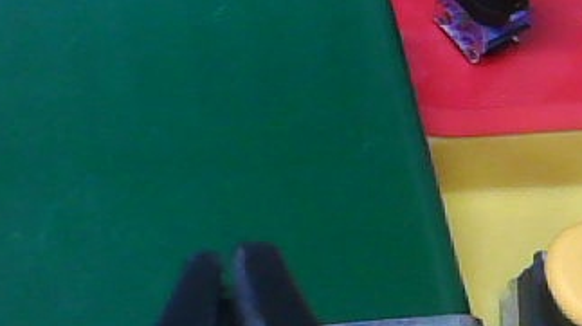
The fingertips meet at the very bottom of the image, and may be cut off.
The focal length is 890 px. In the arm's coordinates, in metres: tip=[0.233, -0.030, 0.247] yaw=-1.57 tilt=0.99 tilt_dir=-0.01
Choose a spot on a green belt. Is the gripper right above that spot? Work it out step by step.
Green belt: pixel (15, 153)
Where the gripper would land: below the image
Gap right in the image ≈ -0.079 m
Gap up in the image ≈ 0.121 m
Image right, in the arm's axes = (cos(yaw), sin(yaw)) = (cos(-1.57), sin(-1.57)) = (0.001, -1.000)
Image up, in the arm's axes = (-sin(yaw), cos(yaw)) = (1.000, 0.001)
Move = gap right * image right + gap up * image up = -0.079 * (0.001, -1.000) + 0.121 * (1.000, 0.001) = (0.121, 0.079) m
New position = tip + move = (0.233, -0.030) + (0.121, 0.079) = (0.354, 0.049) m
Length of the move = sqrt(0.121^2 + 0.079^2) = 0.145 m
Lined up (within 0.02 m)? 0.145 >= 0.02, so no
